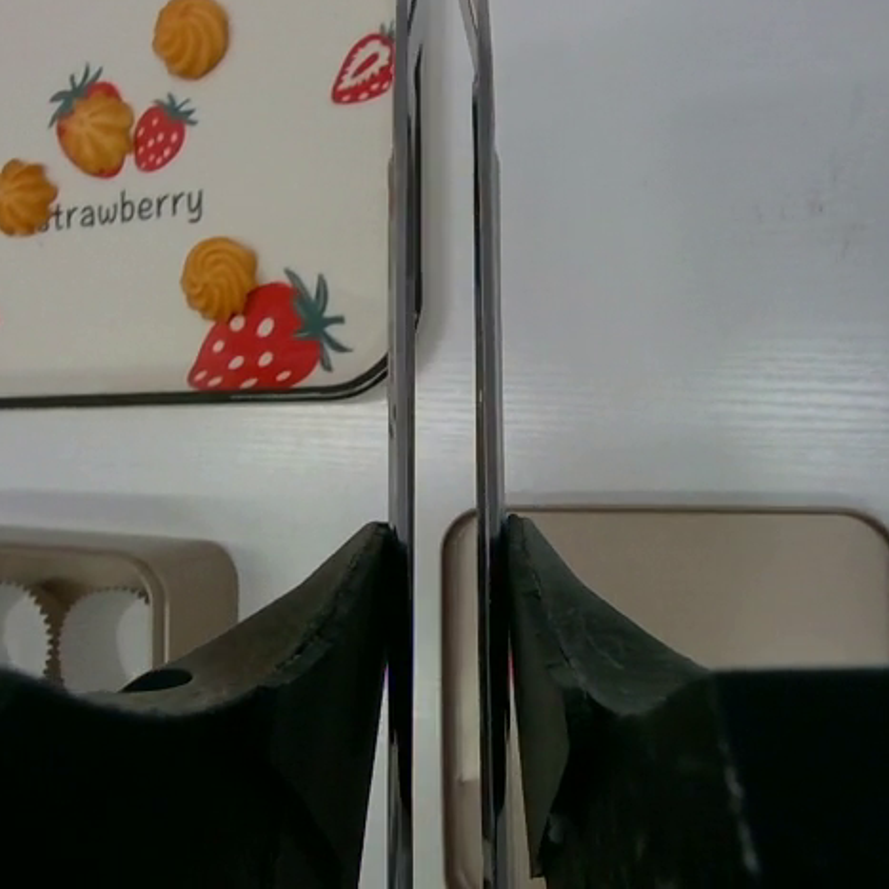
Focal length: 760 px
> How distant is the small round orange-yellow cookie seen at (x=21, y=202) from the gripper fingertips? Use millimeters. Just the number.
379
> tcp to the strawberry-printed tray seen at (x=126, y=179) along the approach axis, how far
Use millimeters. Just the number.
275
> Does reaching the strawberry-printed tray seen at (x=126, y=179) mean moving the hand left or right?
left
